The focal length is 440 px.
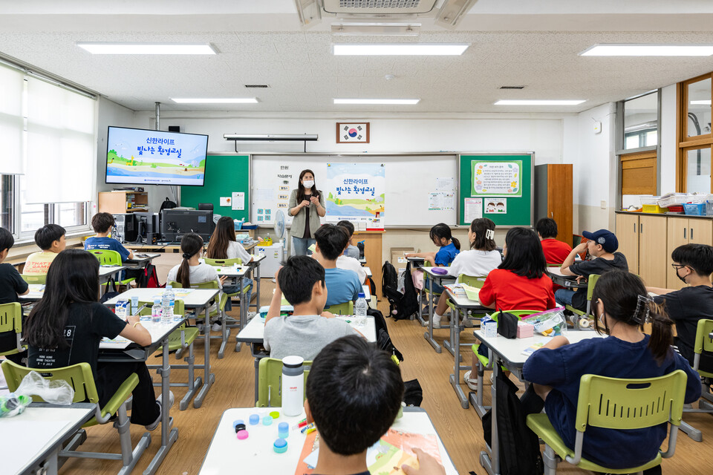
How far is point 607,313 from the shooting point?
5.40 ft

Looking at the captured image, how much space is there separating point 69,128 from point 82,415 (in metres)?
5.84

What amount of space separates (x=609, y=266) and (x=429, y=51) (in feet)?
8.67

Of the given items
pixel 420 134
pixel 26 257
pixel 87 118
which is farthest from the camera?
pixel 420 134

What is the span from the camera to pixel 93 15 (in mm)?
3555

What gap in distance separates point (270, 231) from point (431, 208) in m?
2.84

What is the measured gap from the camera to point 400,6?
94.0 inches

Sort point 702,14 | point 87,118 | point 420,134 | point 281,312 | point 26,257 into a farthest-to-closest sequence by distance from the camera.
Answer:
point 420,134 > point 87,118 > point 26,257 > point 702,14 > point 281,312

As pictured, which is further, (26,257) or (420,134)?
(420,134)

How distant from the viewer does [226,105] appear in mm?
7109

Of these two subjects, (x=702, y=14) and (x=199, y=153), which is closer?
(x=702, y=14)

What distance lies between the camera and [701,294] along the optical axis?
2688 millimetres

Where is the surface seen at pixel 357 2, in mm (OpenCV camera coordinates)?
(6, -1256, 2367)

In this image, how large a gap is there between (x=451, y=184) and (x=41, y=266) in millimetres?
5870

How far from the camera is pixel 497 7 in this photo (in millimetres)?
3492

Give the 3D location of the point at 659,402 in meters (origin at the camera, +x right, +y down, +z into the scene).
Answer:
(1.10, 0.60, 1.61)

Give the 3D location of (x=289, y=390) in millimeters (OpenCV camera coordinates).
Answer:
(-229, 523, 1511)

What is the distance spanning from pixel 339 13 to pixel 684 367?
7.65ft

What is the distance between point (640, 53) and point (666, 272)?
2.39 m

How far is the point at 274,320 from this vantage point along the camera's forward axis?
1.96 metres

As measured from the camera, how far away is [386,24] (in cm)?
291

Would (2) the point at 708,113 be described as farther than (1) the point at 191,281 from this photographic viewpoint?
Yes

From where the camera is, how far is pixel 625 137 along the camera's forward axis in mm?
6668
